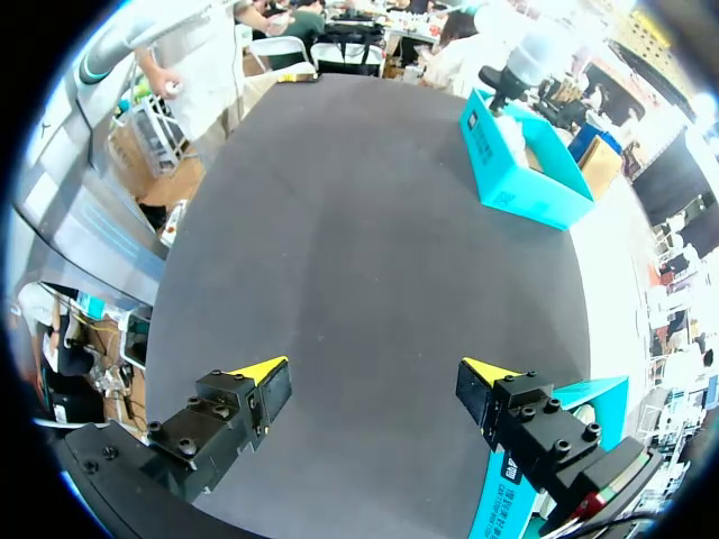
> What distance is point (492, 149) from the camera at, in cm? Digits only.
41.8
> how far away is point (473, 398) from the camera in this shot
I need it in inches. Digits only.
3.6
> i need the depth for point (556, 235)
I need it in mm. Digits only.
490
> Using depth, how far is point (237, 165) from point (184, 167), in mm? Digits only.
1597
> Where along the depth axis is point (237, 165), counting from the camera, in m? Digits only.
0.433
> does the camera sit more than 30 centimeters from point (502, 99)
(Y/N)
Y.
